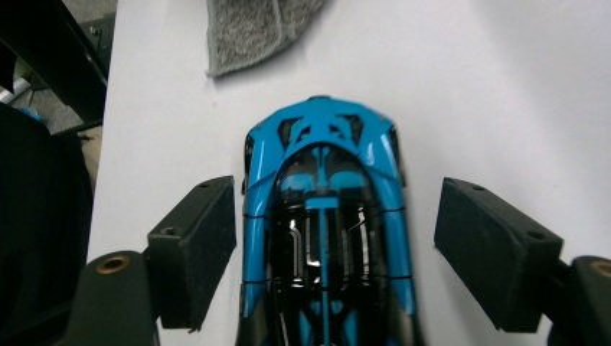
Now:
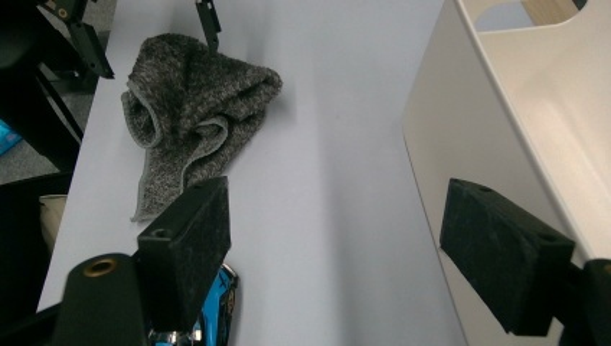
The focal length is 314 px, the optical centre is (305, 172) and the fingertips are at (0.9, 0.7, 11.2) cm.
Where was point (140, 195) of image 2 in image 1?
[211, 48]
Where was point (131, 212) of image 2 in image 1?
[204, 67]
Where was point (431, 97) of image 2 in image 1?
out of view
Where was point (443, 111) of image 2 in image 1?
out of view
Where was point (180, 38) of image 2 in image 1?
out of view
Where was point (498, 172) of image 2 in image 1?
out of view
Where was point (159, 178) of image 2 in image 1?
[234, 25]
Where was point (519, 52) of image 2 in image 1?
out of view
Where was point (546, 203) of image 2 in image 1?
out of view
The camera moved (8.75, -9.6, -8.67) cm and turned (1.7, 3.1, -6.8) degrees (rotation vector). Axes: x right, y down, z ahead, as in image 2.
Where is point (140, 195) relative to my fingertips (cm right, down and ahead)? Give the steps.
Same point in image 1: (211, 48)
Lens distortion: small
Without the rotation = (211, 48) rotated by (-1.7, -3.1, 6.8) degrees = (208, 45)
Parallax in y = 45 - 195 = -150 px
Pixels from centre = 45 - 172 = -127 px
Depth = (focal length * move down - pixels from centre * move ahead) / parallax = (314 * (-9.6) - (-127) * (-8.67)) / (-150) = (-3014.4 - 1101.09) / (-150) = -4115.49 / (-150) = 27.4 cm
Right of the camera = (x - centre x) * depth / focal length = (140 - 305) * 27.4 / 314 = -14.4 cm
Down from the camera = (y - centre y) * depth / focal length = (195 - 172) * 27.4 / 314 = 2.0 cm
Offset = (right, down, depth) - fingertips = (-14.4, 2.0, 27.4) - (0.9, 0.7, 11.2) = (-15.3, 1.3, 16.2) cm
Between the fingers? no
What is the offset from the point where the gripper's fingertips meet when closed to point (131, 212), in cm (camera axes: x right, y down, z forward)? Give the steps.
Same point in image 1: (204, 67)
Lens distortion: small
Without the rotation = (204, 67) rotated by (-1.7, -3.1, 6.8) degrees = (199, 63)
Parallax in y = 63 - 212 = -149 px
Pixels from centre = 63 - 172 = -109 px
Depth = (focal length * move down - pixels from centre * move ahead) / parallax = (314 * (-9.6) - (-109) * (-8.67)) / (-149) = (-3014.4 - 945.03) / (-149) = -3959.43 / (-149) = 26.6 cm
Right of the camera = (x - centre x) * depth / focal length = (131 - 305) * 26.6 / 314 = -14.7 cm
Down from the camera = (y - centre y) * depth / focal length = (212 - 172) * 26.6 / 314 = 3.4 cm
Offset = (right, down, depth) - fingertips = (-14.7, 3.4, 26.6) - (0.9, 0.7, 11.2) = (-15.6, 2.7, 15.4) cm
Between the fingers? no
